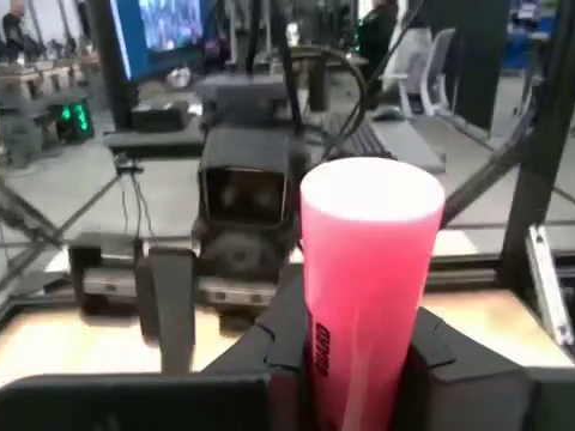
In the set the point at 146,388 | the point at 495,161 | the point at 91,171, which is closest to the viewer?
the point at 146,388

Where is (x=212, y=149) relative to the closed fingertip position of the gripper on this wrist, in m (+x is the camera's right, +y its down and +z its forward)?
(-0.053, -0.056, 0.104)

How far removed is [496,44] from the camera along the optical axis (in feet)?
11.304

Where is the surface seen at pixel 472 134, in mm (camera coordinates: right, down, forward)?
(1866, -814, 3858)

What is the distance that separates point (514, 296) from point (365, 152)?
1.426 ft

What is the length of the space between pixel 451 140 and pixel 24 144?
4.285 m

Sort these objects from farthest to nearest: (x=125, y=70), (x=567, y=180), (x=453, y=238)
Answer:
(x=567, y=180) → (x=125, y=70) → (x=453, y=238)

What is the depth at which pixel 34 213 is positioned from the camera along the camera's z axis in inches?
81.36

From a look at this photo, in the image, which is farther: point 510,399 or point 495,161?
point 495,161

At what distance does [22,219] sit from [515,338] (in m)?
2.321

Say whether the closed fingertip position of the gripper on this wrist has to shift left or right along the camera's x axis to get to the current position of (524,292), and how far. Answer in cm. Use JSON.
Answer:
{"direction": "right", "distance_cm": 33.0}

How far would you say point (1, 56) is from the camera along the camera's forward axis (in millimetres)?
4009

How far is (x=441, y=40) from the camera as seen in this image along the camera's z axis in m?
3.238

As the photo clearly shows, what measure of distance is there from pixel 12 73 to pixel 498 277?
462.7 centimetres

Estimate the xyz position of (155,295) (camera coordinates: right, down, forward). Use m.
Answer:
(-0.067, 0.041, 0.198)

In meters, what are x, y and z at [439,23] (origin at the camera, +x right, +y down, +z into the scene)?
(1.437, -1.821, 3.635)

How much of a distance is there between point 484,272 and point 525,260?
60 millimetres

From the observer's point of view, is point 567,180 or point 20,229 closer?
point 20,229

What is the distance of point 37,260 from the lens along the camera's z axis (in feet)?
7.555

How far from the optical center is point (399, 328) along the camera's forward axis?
0.060 meters

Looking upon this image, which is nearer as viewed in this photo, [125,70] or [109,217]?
[125,70]

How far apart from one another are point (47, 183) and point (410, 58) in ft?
11.062

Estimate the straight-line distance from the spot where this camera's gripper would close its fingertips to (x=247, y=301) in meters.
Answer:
0.119

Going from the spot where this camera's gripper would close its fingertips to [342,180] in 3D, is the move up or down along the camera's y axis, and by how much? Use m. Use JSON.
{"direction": "up", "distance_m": 0.026}

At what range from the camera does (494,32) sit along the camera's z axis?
342.0cm

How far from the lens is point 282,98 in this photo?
0.248 metres

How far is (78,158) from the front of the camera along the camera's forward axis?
4.031 meters
